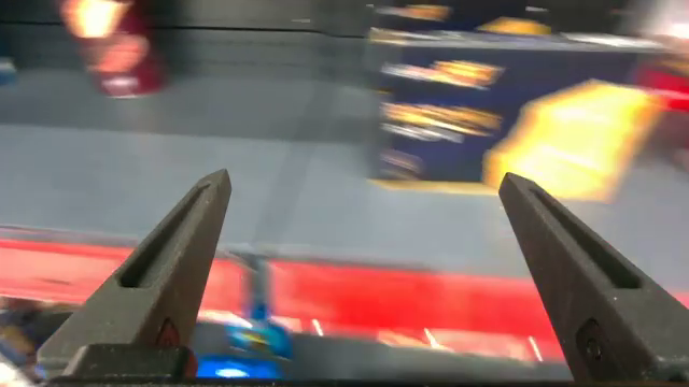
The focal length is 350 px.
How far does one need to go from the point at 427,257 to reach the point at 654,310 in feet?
0.515

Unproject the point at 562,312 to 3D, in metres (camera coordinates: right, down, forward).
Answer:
(0.056, 0.031, 0.090)

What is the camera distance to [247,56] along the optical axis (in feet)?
1.503

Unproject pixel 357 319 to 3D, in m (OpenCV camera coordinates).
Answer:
(0.009, 0.082, 0.226)

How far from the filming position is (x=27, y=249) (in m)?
0.241

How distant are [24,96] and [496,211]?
51.6 centimetres

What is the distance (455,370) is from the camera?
1.786ft

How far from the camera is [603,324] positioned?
0.075 metres

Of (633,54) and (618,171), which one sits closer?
(633,54)

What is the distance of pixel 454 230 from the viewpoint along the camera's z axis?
248mm

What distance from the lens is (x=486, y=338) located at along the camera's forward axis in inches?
8.62

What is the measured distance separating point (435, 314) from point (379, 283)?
1.57 inches

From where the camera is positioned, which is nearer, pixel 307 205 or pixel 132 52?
pixel 307 205

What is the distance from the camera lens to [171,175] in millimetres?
296

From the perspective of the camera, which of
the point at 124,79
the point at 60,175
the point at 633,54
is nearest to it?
the point at 633,54

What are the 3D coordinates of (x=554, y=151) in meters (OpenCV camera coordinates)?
(0.156, -0.031, 0.260)

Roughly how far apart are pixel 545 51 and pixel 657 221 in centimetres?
15.2

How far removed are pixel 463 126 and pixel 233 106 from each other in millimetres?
253

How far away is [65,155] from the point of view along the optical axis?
0.317m

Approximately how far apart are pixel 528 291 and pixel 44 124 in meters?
0.461

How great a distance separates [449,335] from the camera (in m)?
0.221

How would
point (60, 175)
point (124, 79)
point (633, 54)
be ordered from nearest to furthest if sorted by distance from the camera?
point (633, 54)
point (60, 175)
point (124, 79)

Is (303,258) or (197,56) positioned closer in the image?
(303,258)
